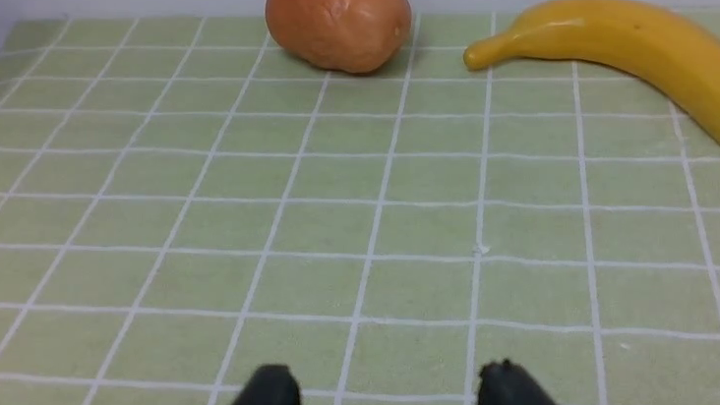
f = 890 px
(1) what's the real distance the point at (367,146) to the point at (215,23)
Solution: About 17.7 centimeters
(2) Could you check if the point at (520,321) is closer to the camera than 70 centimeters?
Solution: Yes
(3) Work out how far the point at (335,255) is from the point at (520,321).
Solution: About 8.4 centimeters
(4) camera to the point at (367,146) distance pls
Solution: About 43.3 centimeters
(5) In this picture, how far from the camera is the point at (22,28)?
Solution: About 57.1 centimeters
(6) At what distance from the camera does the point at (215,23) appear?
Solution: About 55.7 centimeters
